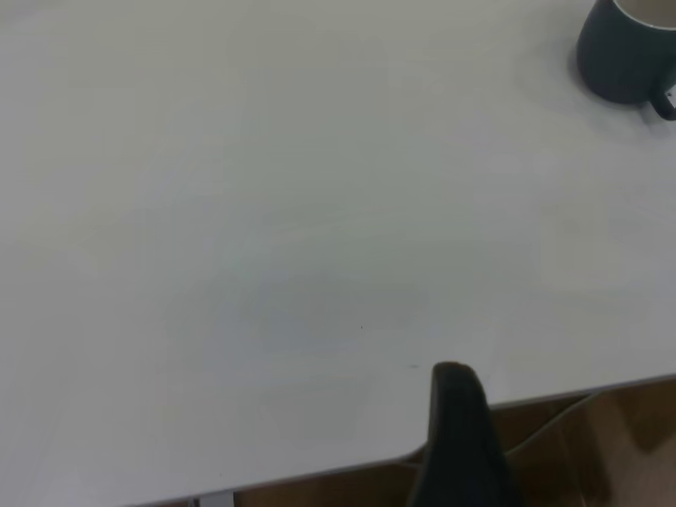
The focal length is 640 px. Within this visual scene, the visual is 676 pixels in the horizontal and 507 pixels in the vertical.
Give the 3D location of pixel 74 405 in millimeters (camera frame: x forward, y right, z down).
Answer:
(461, -191, 102)

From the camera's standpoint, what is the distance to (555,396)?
460mm

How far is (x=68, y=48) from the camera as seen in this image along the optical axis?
0.61 metres

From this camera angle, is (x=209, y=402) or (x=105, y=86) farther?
(x=105, y=86)

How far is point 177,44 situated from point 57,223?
0.676 ft

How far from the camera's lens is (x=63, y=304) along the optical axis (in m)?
0.49

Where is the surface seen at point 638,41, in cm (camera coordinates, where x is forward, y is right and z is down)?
(51.2, 23.0, -17.2)

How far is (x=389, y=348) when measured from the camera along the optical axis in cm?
47.5

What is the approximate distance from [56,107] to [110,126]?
0.06 metres

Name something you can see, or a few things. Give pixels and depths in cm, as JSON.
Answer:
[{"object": "grey cup", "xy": [628, 53], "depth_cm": 52.5}]

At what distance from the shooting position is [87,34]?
61.8 cm

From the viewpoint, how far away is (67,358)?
1.562 ft

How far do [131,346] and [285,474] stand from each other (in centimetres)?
14.8

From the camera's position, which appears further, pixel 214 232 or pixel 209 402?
pixel 214 232

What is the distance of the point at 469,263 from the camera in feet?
1.66

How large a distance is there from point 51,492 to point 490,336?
32.2 centimetres

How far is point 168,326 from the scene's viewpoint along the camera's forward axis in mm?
486

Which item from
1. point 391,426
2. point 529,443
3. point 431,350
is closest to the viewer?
point 391,426
